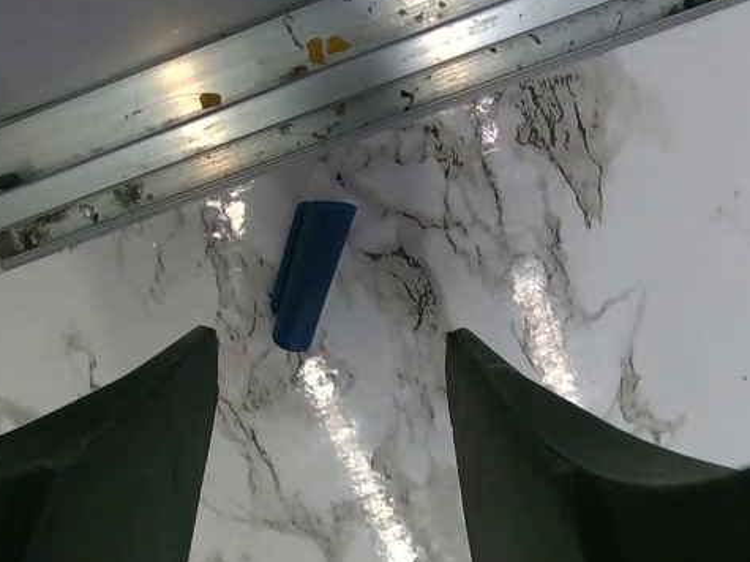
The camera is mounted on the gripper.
Find the distance between the blue marker cap and the camera. Answer in cm. No need to be exact.
16 centimeters.
What is the maximum extent of the blue marker cap, in cm? No need to be exact.
4 centimeters.
